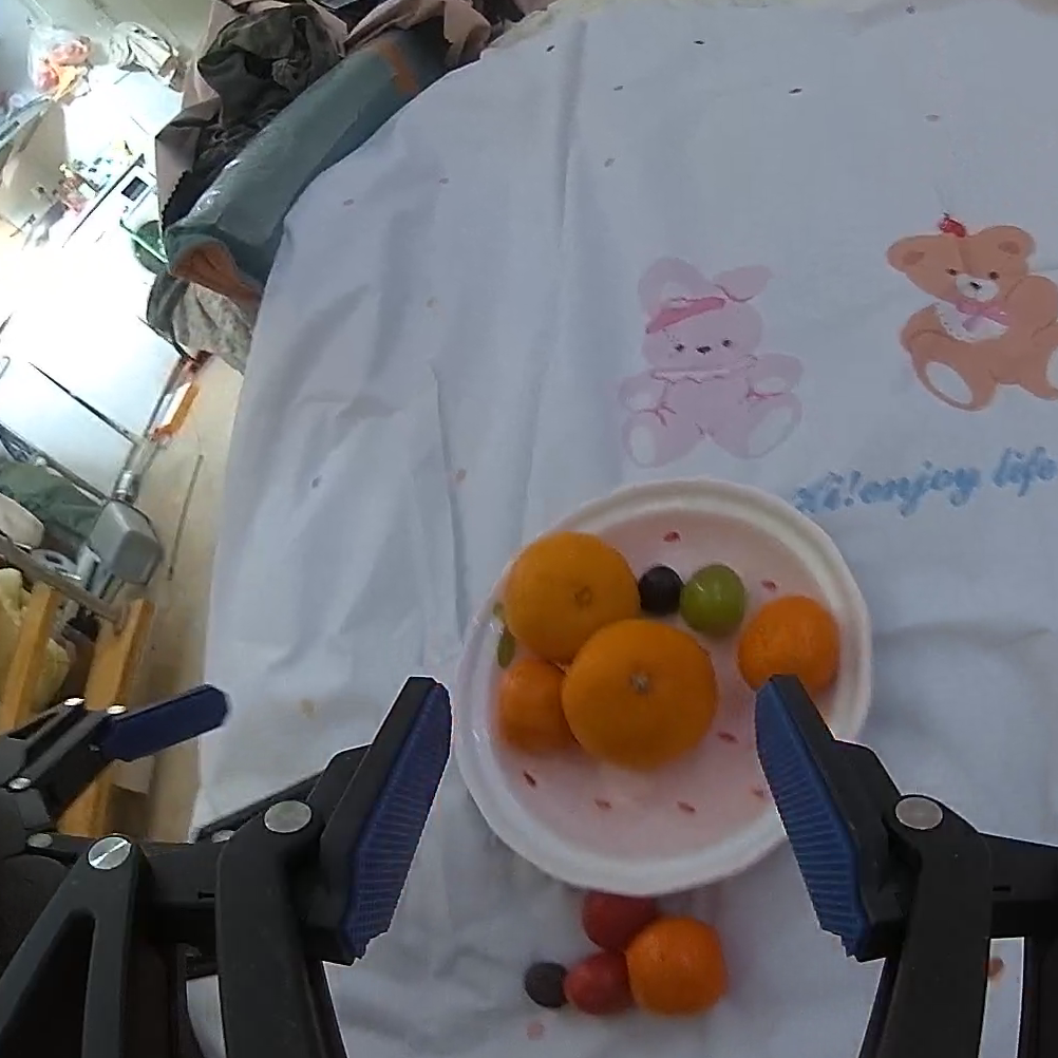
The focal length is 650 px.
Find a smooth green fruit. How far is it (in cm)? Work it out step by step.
Pixel: (713, 596)
Edge pixels: (713, 564), (713, 636)
Size in pixels = 636 - 564 = 72 px
True size ≈ 3.2 cm
Depth = focal length * true size / size in pixels = 650 * 3.2 / 72 = 28.9 cm
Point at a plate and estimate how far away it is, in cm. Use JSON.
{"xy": [596, 825], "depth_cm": 26.6}
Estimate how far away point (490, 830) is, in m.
0.280
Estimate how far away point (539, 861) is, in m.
0.244
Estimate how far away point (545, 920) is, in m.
0.254
